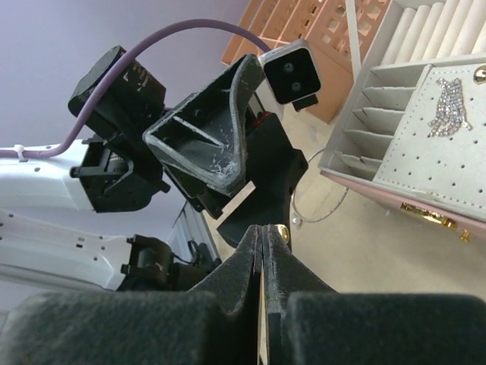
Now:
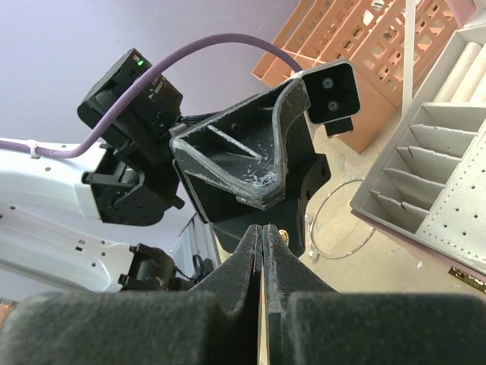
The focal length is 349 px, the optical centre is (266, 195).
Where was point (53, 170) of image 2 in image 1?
[42, 170]
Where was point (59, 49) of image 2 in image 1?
[30, 59]
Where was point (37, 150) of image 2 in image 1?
[24, 153]
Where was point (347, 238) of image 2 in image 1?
[325, 201]
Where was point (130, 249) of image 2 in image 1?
[127, 240]
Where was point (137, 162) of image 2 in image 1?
[126, 151]
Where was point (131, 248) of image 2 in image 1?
[128, 240]
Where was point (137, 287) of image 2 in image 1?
[139, 276]
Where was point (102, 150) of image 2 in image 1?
[85, 146]
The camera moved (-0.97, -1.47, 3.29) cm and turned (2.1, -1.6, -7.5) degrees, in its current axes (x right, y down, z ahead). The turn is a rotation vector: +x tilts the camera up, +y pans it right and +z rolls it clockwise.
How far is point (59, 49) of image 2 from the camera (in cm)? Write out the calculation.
Match in image 1: (30, 59)
Lens distortion: small
Without the rotation = (30, 59) rotated by (-2.1, 1.6, 7.5) degrees = (65, 48)
Shift in x = 65 - 59 = 6 px, too small to triangulate
Depth ≈ 59.3 cm
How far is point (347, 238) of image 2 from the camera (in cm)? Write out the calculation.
Match in image 1: (325, 201)
Lens distortion: small
Without the rotation = (325, 201) rotated by (-2.1, 1.6, 7.5) degrees = (333, 222)
Shift in y = 222 - 238 = -16 px
Pixels from centre = 222 - 195 = 27 px
Depth = (focal length * move down - pixels from centre * move ahead) / shift = (349 * (-1.47) - 27 * 3.29) / (-16) = (-513.03 - 88.83) / (-16) = -601.86 / (-16) = 37.6 cm
